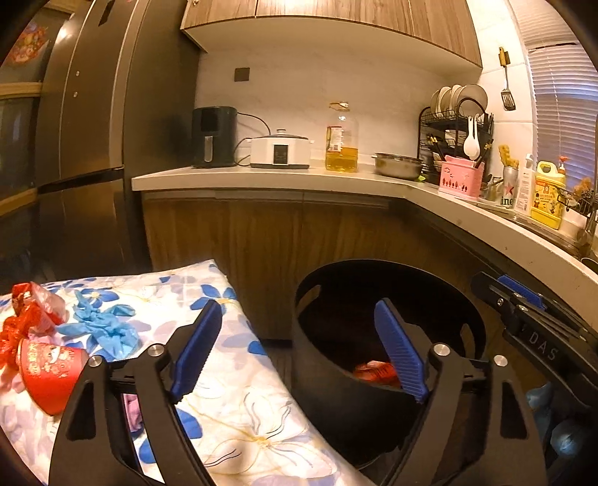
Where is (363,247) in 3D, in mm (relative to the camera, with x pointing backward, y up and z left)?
(-787, -11, -232)

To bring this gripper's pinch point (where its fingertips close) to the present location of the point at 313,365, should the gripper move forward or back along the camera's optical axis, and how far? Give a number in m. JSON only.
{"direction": "forward", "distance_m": 0.038}

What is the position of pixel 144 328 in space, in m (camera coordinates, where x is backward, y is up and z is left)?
(-0.254, -0.116, 0.213)

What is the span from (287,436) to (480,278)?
0.207 m

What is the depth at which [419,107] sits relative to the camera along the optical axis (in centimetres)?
105.7

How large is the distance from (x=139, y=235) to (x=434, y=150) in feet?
4.856

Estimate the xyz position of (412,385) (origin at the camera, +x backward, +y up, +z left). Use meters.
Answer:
(-0.064, -0.050, -0.041)

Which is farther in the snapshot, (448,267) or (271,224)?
(271,224)

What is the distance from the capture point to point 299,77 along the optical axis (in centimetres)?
102.5

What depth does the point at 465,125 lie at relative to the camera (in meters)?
0.730

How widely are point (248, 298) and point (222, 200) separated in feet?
1.248

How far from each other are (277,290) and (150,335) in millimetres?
619

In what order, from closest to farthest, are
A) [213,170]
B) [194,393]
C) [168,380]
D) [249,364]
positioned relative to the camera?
[168,380], [194,393], [249,364], [213,170]

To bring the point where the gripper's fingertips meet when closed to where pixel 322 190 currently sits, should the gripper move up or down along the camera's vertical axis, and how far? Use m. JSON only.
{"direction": "up", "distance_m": 0.204}

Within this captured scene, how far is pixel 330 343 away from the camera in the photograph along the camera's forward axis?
32.3 centimetres

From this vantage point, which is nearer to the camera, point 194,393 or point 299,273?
point 194,393

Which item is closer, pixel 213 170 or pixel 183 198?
pixel 183 198

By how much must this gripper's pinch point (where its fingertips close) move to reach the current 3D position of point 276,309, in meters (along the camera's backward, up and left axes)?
(-0.753, -0.221, 0.081)

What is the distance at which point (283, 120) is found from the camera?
3.648ft

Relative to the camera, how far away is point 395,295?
0.323 m

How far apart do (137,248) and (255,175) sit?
1.778 ft

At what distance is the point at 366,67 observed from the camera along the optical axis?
991 millimetres

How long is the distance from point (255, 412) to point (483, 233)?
1.478 feet

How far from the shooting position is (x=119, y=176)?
0.599 metres

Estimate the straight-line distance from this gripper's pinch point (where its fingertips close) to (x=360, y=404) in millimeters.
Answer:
103

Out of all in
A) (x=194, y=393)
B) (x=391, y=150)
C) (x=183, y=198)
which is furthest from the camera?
(x=391, y=150)

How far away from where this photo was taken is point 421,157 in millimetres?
1135
